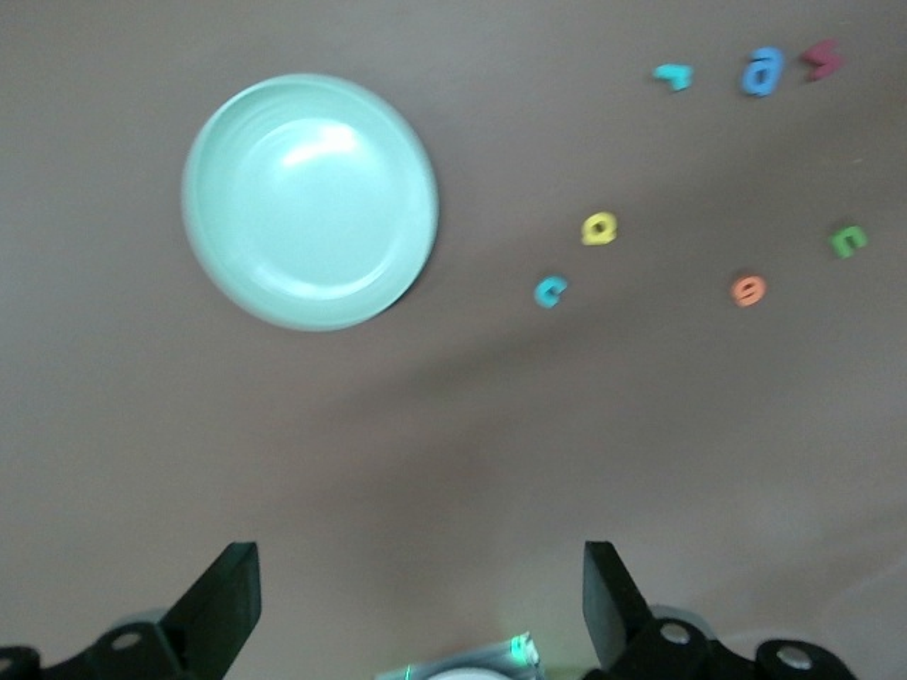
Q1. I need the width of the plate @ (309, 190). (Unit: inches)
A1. 7.9 in

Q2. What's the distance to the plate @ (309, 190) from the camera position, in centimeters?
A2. 45.1 cm

